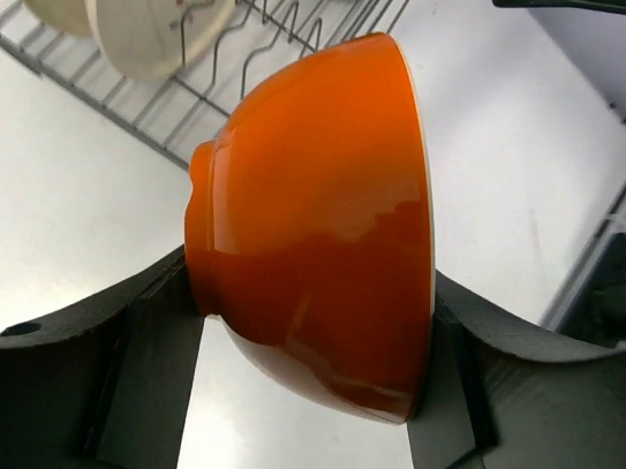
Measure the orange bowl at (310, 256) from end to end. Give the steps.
Physical size ≈ 8.3 cm
Endpoints: (309, 57), (309, 398)
Size in the image = 398 − 57 = 341 px
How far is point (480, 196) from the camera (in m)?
0.50
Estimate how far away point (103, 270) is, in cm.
36.5
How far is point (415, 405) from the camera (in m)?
0.10
